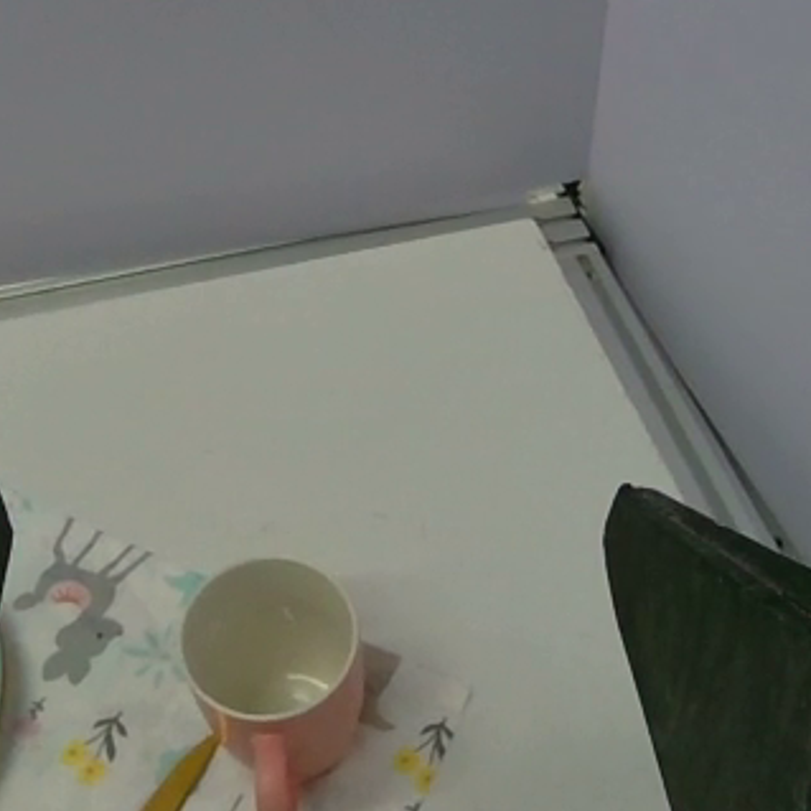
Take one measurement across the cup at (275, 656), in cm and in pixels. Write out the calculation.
Physical span ≈ 10.4 cm
Endpoints: (231, 567), (331, 767)
Span in pixels = sqrt((331 - 231)^2 + (767 - 567)^2) = 224 px
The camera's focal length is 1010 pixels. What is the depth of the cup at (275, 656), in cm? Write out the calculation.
Depth = focal length * physical span / span in pixels = 1010 * 10.4 / 224 = 46.9 cm
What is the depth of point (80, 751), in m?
0.52
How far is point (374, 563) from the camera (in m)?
0.58
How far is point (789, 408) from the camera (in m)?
0.57
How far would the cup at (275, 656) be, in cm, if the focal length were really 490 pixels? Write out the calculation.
Depth = focal length * physical span / span in pixels = 490 * 10.4 / 224 = 22.8 cm
